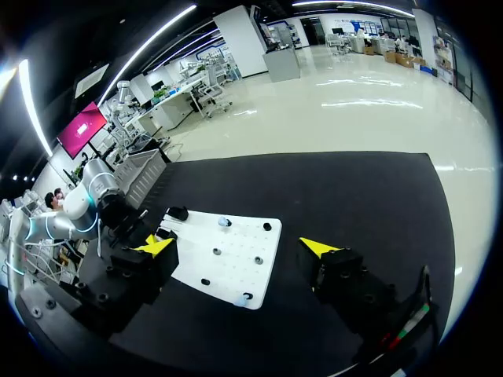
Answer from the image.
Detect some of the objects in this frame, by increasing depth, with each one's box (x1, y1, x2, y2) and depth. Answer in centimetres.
white perforated board: [160, 211, 281, 309]; 27.0 cm
black plastic part: [167, 207, 189, 221]; 35.4 cm
gray plastic crate: [114, 149, 167, 209]; 48.3 cm
white office chair: [198, 65, 232, 118]; 284.6 cm
white desk: [123, 78, 204, 134]; 381.3 cm

